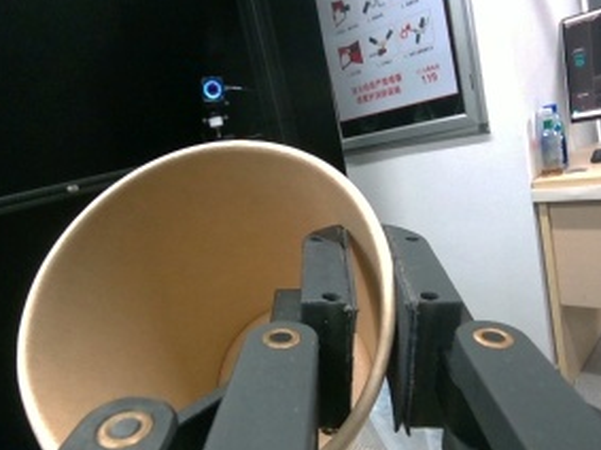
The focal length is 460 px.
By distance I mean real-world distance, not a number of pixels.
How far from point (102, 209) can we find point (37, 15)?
131.7 cm

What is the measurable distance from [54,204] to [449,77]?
1180mm

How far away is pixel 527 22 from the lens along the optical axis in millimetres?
1357

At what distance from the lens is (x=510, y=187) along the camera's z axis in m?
1.401

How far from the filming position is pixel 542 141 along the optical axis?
1.360 metres

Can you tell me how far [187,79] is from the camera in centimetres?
145.6

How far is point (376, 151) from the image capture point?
5.609ft

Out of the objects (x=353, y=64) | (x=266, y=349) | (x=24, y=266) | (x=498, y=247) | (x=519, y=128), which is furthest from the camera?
(x=353, y=64)

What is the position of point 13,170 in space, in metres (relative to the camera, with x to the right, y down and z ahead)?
(-0.689, -0.130, 1.141)

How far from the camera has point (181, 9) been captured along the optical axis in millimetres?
1442

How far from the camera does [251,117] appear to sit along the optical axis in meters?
1.586

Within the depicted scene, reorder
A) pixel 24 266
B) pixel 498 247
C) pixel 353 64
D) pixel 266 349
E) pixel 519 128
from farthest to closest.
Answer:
pixel 353 64
pixel 498 247
pixel 519 128
pixel 24 266
pixel 266 349

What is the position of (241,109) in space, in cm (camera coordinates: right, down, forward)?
(-19.6, -38.5, 155.8)

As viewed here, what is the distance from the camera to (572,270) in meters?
1.374

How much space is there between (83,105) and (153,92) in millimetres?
207

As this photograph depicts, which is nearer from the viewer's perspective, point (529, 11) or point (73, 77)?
point (73, 77)

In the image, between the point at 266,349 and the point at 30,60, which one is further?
the point at 30,60

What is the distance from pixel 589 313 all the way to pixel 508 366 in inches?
74.85

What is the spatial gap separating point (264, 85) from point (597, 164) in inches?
42.79

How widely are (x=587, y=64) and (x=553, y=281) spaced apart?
74.4 centimetres

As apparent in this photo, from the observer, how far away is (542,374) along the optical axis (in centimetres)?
5.9

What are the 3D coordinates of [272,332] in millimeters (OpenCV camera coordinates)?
(-4, 17, 71)

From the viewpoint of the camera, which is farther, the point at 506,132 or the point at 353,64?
the point at 353,64
